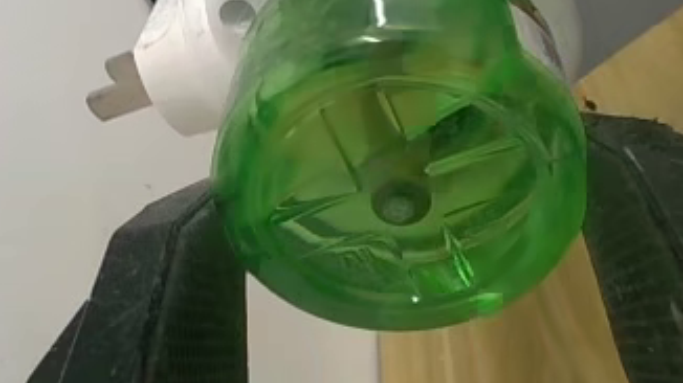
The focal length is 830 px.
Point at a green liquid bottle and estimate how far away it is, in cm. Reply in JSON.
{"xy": [403, 145], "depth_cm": 9.4}
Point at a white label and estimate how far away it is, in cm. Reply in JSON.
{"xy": [552, 57], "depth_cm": 9.7}
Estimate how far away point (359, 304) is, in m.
0.103
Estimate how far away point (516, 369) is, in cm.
46.7
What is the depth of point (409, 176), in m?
0.096
